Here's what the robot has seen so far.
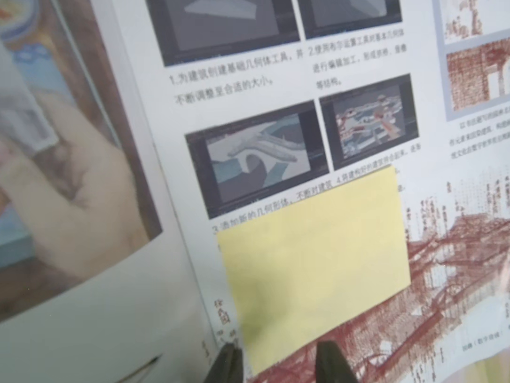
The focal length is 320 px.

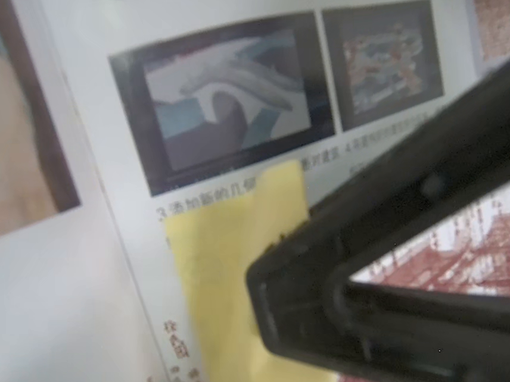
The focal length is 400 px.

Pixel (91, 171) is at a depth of 7.4 centimetres.
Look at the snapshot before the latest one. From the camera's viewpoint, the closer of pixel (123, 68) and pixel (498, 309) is pixel (123, 68).
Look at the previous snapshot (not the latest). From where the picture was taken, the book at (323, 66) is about 10.8 centimetres away.
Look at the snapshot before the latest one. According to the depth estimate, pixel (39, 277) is 9.0 centimetres from the camera.
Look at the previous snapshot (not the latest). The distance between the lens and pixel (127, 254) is 9.6 centimetres.
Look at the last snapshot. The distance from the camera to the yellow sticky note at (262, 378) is 8.7 centimetres.
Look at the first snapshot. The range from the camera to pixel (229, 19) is 9.6 centimetres.
